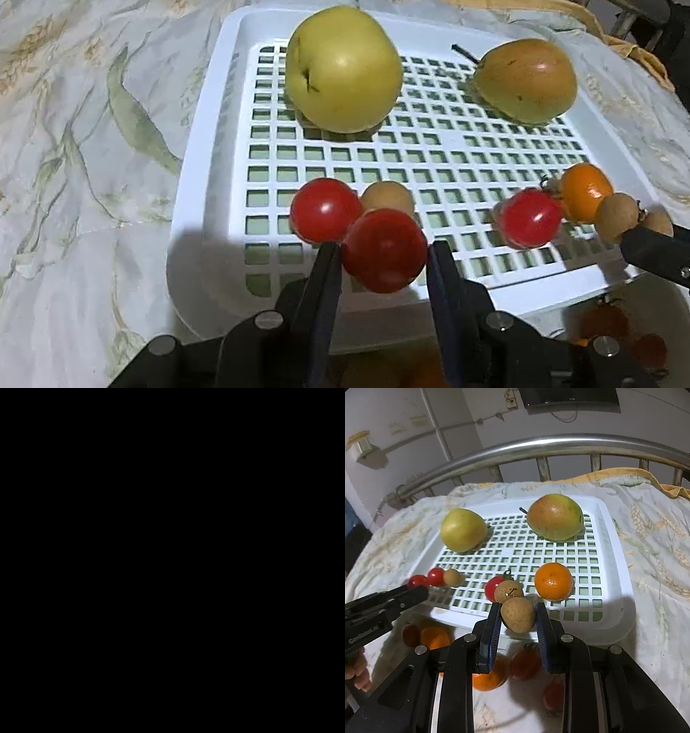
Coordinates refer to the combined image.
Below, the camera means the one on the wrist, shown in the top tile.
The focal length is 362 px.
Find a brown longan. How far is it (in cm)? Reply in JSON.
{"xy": [388, 196], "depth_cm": 16.6}
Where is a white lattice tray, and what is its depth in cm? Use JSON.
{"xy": [447, 154], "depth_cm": 23.1}
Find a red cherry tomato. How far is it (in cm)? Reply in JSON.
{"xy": [383, 249], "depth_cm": 10.9}
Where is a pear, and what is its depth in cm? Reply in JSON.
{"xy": [526, 81], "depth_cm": 24.0}
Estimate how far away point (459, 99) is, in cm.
27.8
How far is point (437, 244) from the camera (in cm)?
11.3
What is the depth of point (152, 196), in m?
0.161
